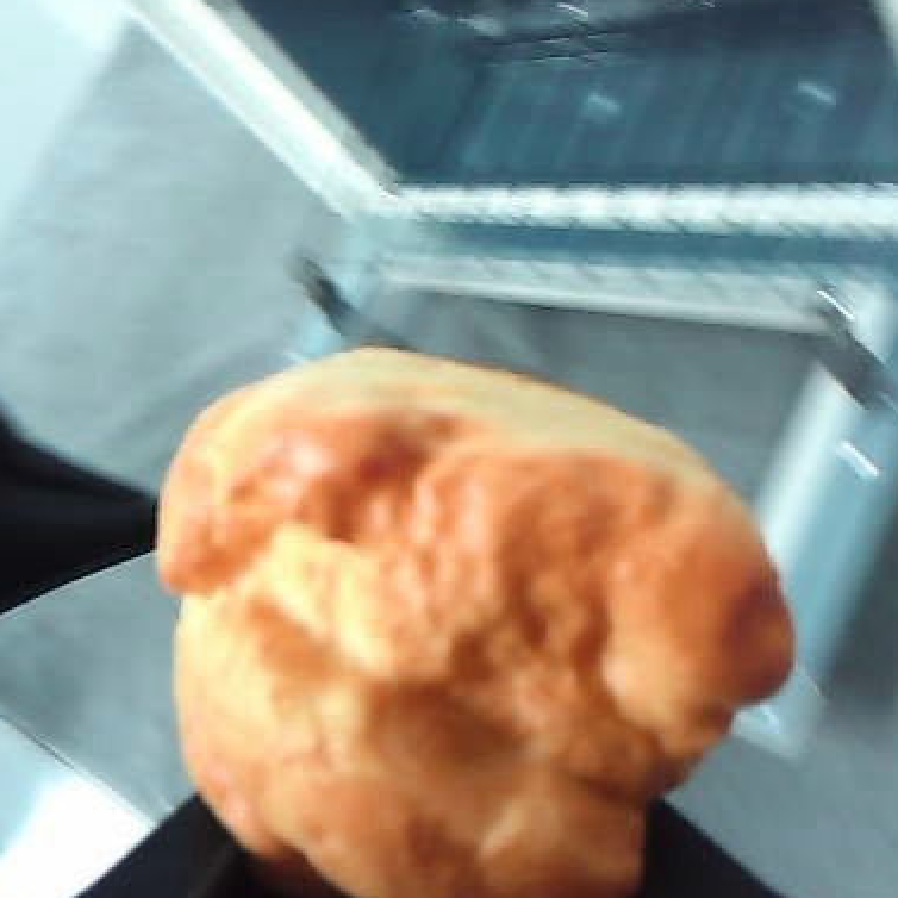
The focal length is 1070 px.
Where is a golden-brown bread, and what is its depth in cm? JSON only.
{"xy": [458, 634], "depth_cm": 7.7}
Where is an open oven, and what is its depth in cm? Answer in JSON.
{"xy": [637, 77], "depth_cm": 47.9}
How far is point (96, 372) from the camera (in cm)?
68.6
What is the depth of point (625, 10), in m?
0.483
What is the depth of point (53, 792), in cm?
53.0
